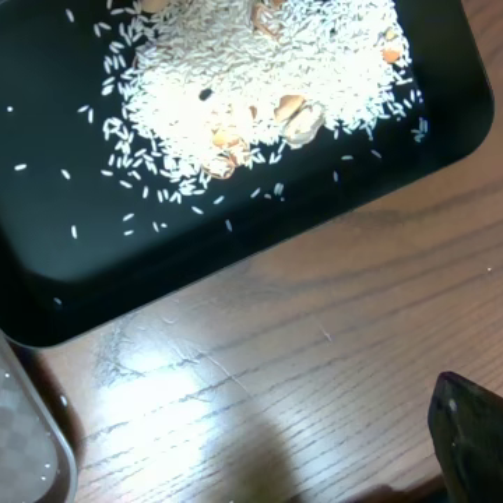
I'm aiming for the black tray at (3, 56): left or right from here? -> Left.
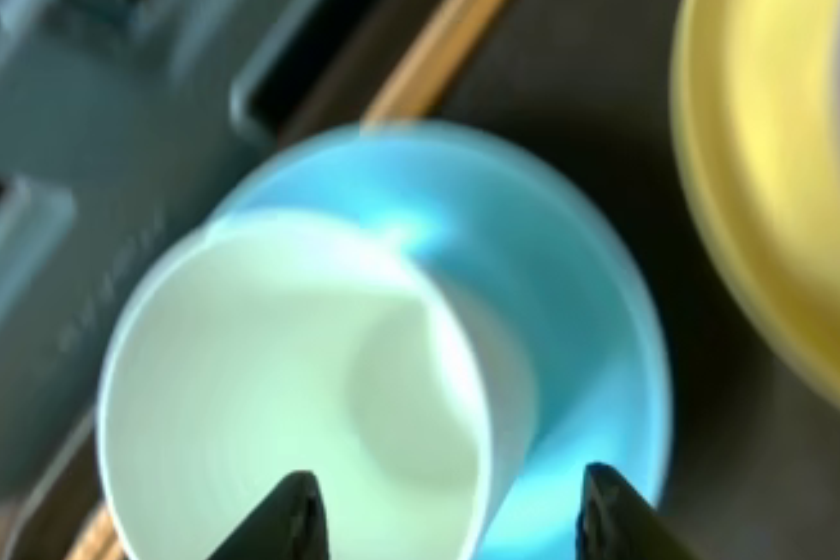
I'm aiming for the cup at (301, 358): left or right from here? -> Left.
